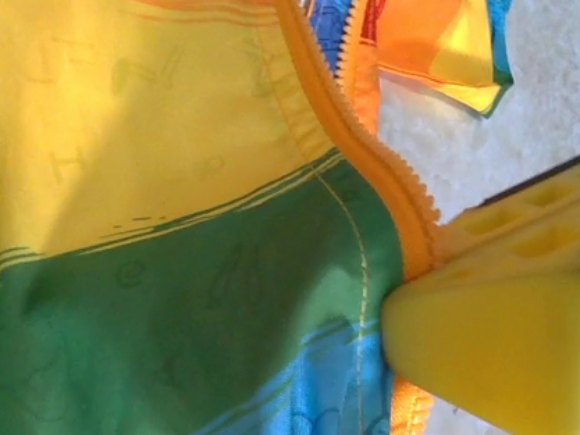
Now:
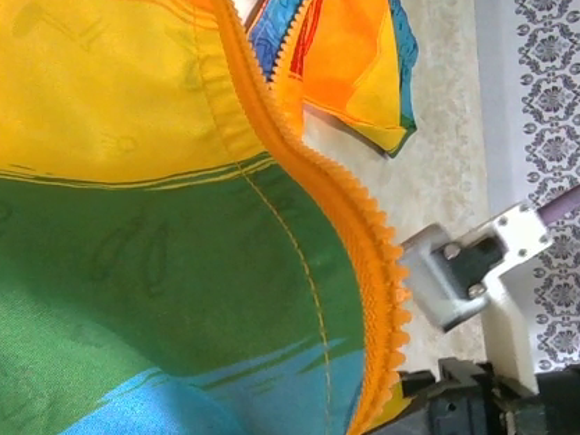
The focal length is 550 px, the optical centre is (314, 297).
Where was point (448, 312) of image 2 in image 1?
hidden
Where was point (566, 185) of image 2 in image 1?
out of view
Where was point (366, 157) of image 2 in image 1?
[457, 121]
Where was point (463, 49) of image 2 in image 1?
out of view
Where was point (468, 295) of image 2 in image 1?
moved
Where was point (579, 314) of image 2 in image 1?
out of view
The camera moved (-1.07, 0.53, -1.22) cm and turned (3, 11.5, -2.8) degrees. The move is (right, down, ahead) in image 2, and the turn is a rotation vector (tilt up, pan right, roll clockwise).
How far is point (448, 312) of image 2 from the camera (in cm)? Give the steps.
Same point in image 1: hidden, so can't triangulate
Estimated depth ≈ 21.9 cm
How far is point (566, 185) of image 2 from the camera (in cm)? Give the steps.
Same point in image 1: out of view, so can't triangulate
Estimated depth ≈ 66.1 cm
